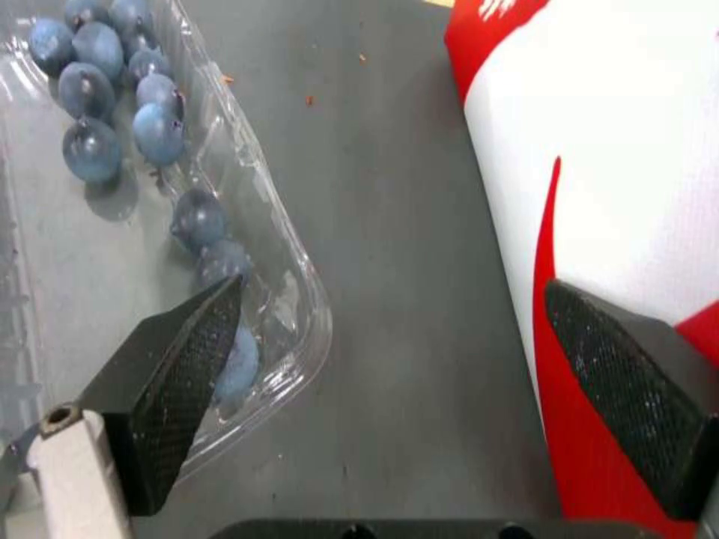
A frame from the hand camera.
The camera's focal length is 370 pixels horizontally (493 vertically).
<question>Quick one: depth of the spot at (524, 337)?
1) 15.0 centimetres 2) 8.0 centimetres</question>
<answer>1)</answer>
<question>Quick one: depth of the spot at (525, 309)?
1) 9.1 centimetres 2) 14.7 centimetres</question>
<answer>2)</answer>
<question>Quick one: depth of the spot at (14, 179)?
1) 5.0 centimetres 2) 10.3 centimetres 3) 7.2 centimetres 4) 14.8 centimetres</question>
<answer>4)</answer>
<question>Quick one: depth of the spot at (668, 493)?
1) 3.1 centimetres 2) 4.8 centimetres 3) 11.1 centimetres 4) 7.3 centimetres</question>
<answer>4)</answer>
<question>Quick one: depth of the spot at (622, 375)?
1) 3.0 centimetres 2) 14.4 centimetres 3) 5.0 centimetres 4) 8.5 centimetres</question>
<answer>4)</answer>
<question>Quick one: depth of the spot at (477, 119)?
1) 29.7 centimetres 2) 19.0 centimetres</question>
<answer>2)</answer>
